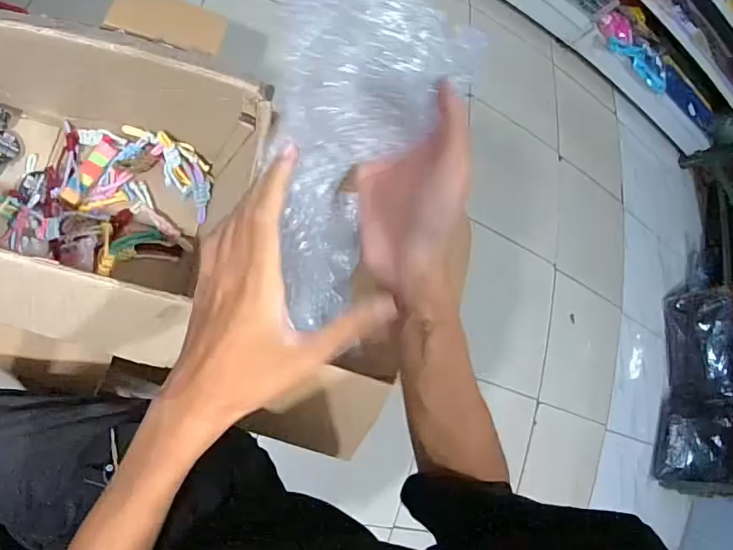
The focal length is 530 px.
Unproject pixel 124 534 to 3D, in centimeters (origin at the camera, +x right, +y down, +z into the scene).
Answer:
(-13.9, 16.1, 26.9)

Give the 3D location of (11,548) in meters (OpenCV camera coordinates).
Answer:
(-0.345, 0.288, 0.396)

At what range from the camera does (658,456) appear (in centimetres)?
172.9

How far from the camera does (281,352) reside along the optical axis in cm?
29.3

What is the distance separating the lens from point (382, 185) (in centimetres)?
34.3

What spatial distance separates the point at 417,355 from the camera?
35.5cm

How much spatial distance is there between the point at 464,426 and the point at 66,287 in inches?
13.16

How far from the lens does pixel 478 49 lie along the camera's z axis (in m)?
0.331

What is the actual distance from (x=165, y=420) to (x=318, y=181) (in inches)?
6.95

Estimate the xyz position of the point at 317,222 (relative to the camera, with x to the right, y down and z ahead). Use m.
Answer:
(-0.031, -0.034, 0.341)

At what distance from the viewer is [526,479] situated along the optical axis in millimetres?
1395

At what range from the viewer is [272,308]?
0.934ft

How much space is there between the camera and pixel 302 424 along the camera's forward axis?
0.585 metres

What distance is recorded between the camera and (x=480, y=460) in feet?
1.247

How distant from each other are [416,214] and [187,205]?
38.2 centimetres
